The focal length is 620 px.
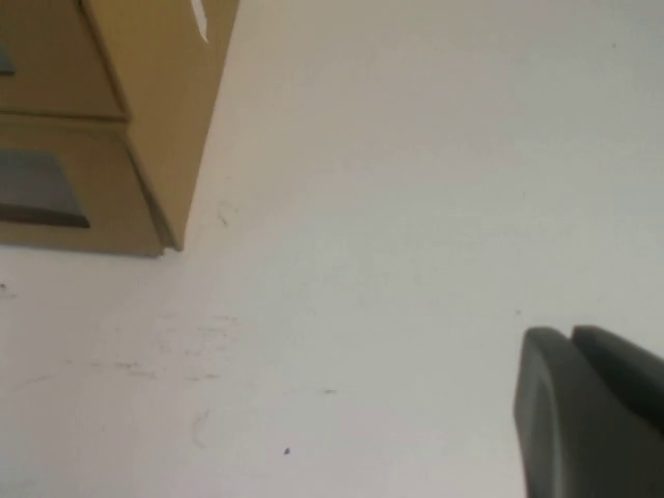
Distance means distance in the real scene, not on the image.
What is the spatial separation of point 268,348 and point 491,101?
0.304 meters

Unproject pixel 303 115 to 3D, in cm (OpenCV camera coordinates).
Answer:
(-1.8, -12.5, 55.5)

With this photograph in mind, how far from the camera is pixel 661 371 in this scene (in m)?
0.096

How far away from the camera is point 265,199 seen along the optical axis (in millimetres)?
508

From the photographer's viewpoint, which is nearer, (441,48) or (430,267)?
(430,267)

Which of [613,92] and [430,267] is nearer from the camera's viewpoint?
[430,267]

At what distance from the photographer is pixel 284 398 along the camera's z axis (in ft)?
1.387

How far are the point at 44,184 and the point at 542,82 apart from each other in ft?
1.409

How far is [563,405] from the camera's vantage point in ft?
0.282

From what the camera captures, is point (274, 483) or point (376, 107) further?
point (376, 107)

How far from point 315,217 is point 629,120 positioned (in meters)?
0.291

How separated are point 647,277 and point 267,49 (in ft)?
1.262

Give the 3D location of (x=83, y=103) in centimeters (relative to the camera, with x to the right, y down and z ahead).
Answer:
(-12.7, -8.1, 33.5)

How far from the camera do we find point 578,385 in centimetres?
9.0

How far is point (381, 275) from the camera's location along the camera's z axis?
1.546ft

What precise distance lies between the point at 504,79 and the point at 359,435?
0.356m

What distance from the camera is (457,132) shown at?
545mm

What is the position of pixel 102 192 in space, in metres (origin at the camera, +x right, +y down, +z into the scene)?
(-0.142, -0.041, 0.405)

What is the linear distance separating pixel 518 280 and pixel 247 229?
0.210 meters

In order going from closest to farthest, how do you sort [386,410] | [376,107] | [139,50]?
1. [139,50]
2. [386,410]
3. [376,107]

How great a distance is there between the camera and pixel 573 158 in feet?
1.739

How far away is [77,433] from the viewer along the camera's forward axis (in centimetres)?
41.2

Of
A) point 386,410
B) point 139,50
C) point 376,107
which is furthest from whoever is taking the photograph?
point 376,107
